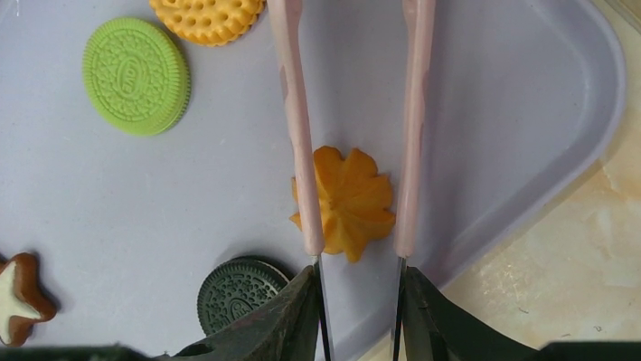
[request] If a sideways scanning beam hits the star cookie at (23, 308) after the black round at (244, 282), is it travelling toward the right or left?
[reply] left
[request] If the star cookie at (23, 308) and the black round at (244, 282) traded places in a tray, with the black round at (244, 282) moving to where the star cookie at (23, 308) is, which way in the image would the black round at (244, 282) move, right or left?
[reply] left
[request] Pulling the tray at (135, 210) toward the side edge of the photo it's closest to: right or left?
[reply] left
